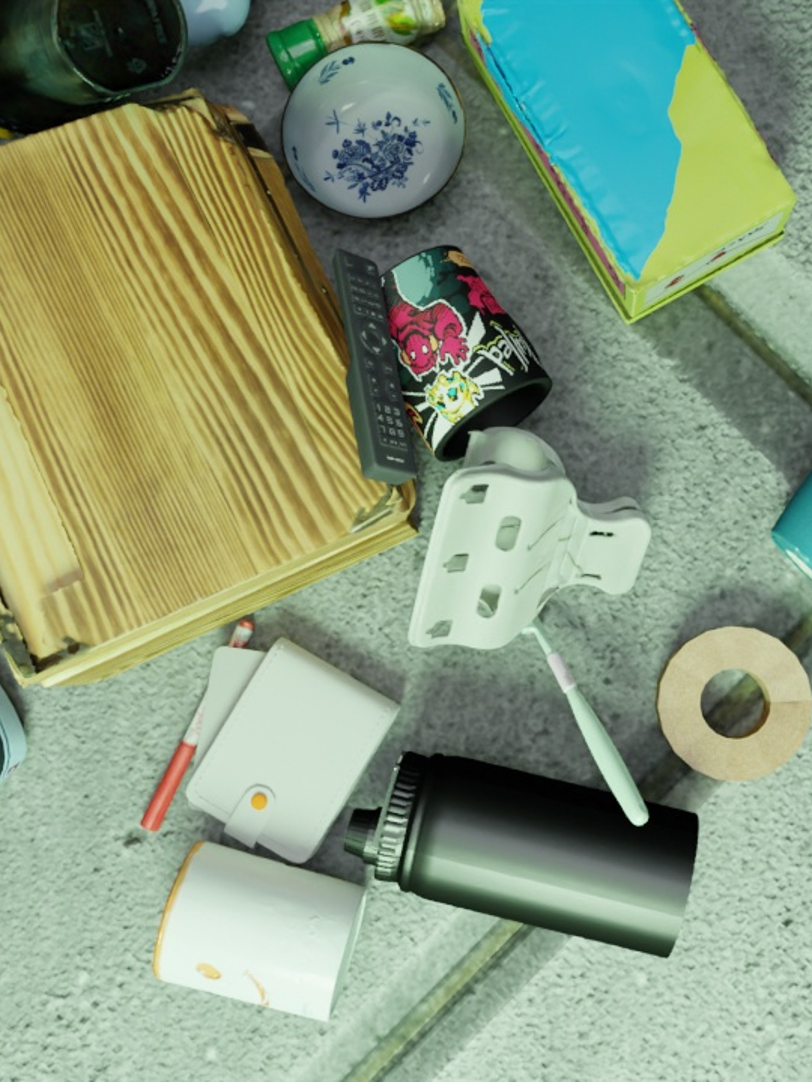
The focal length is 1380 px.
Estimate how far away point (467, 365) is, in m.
0.788
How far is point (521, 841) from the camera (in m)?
0.772
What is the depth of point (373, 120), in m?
0.846
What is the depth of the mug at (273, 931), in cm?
81.6
